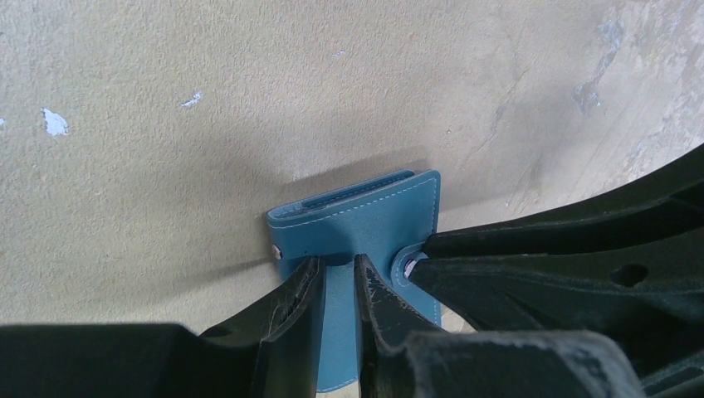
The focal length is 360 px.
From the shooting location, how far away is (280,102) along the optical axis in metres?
0.129

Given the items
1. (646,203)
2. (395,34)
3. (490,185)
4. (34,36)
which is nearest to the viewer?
(34,36)

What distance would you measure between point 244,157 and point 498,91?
13.4 cm

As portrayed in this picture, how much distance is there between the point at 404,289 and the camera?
6.98 inches

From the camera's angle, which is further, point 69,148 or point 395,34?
point 395,34

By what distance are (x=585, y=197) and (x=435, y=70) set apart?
0.198m

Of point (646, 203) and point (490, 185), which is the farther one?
point (490, 185)

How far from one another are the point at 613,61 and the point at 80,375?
0.294 m

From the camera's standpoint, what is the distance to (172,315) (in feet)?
0.458

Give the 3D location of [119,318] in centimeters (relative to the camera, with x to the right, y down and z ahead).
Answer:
(-8.7, 4.3, 12.9)

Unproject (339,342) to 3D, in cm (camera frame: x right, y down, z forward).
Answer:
(-0.9, 6.7, 17.0)

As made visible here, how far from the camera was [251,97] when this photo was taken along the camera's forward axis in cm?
12.4

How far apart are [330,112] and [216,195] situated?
0.054 metres

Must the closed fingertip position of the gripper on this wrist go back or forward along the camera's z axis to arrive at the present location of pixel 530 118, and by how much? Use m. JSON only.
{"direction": "forward", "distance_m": 0.058}

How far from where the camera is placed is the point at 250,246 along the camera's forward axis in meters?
0.146

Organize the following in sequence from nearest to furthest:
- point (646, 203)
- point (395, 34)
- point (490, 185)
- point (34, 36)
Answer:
point (34, 36), point (646, 203), point (395, 34), point (490, 185)

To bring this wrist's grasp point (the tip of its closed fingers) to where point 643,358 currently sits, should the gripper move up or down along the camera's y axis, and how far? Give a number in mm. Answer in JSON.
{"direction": "down", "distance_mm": 23}

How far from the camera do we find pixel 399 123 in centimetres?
16.0

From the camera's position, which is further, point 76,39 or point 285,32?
point 285,32

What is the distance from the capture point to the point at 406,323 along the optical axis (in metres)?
0.077

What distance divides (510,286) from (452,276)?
0.022 meters

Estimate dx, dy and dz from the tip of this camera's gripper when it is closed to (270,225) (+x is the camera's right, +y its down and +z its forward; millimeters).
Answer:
(-26, -16, -10)

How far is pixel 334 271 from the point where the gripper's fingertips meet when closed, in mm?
9

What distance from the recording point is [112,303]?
0.413 ft

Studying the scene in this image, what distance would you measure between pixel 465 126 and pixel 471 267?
0.255 feet

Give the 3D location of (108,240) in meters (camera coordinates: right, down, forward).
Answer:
(-0.083, 0.013, 0.118)

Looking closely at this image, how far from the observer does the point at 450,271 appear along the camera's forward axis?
14.4 centimetres
